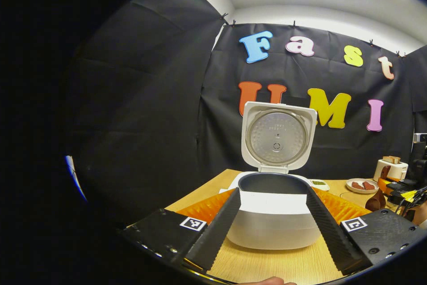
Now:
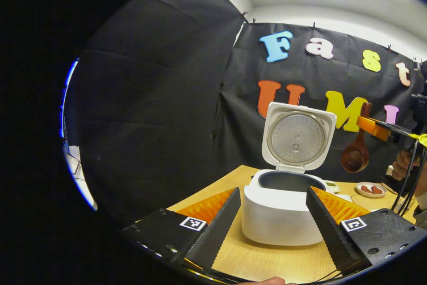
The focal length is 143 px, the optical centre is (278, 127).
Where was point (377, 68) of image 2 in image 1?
[359, 63]
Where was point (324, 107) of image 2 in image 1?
[307, 105]
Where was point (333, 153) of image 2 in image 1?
[318, 151]
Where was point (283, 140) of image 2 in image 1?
[263, 140]
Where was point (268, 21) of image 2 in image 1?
[248, 21]
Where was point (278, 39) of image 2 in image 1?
[258, 39]
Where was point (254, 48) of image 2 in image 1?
[234, 49]
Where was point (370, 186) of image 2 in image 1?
[361, 182]
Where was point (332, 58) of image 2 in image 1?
[313, 56]
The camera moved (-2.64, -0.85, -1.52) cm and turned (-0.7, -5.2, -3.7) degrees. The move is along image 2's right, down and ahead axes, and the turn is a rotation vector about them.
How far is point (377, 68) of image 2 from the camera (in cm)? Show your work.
In image 1: (359, 63)
Lens distortion: too large to triangulate
Depth by eye ≈ 84.4 cm
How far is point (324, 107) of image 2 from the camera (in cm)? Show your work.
In image 1: (307, 105)
Lens distortion: small
Without the rotation = (307, 105) rotated by (0.7, 5.2, 3.7) degrees = (322, 105)
Shift in x = 322 − 324 = -2 px, too small to triangulate
Depth by eye ≈ 90.6 cm
